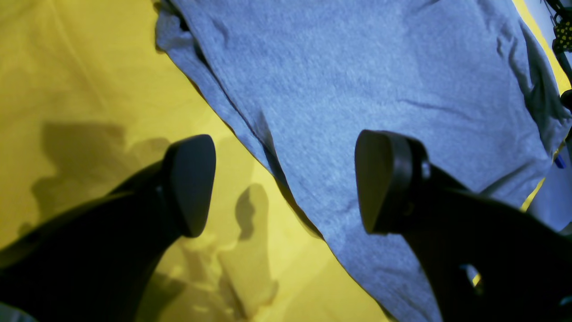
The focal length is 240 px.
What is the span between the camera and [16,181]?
5.87 inches

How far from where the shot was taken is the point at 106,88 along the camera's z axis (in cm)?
17.3

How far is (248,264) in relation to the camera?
18.7 cm

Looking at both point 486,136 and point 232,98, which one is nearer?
point 232,98

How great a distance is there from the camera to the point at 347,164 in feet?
0.744

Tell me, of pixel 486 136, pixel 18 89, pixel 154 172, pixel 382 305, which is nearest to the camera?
pixel 154 172

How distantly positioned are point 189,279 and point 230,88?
146 millimetres

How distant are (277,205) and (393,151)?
143 mm

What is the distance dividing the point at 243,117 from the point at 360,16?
0.175 metres

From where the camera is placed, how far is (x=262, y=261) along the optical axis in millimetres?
191

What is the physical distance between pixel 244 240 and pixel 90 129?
13.4cm

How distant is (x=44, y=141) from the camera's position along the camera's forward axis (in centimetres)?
15.6

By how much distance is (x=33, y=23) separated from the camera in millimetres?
164

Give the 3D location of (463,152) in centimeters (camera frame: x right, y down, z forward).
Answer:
(22.0, -1.4, 30.8)

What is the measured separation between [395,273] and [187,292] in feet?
0.621

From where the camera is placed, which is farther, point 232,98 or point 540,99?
point 540,99

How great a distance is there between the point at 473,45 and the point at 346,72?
0.755 ft

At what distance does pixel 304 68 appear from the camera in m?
0.221

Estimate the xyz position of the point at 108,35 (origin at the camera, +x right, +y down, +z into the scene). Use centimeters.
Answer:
(-13.6, -9.6, 17.9)

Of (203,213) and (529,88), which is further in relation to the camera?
(529,88)

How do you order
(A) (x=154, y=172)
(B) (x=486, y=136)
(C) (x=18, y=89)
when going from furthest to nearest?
(B) (x=486, y=136), (C) (x=18, y=89), (A) (x=154, y=172)

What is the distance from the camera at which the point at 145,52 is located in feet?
0.607

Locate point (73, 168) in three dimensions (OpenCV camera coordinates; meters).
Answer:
(-0.144, 0.003, 0.159)
